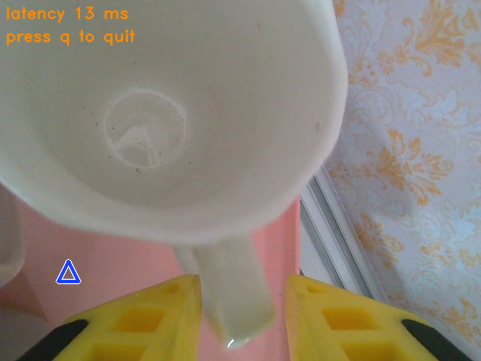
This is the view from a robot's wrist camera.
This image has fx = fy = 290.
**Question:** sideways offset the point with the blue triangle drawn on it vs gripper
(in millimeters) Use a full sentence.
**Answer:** In the left-right direction, the point with the blue triangle drawn on it is displaced from the claw by 89 millimetres left.

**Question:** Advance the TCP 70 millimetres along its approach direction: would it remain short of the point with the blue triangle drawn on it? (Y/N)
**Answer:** N

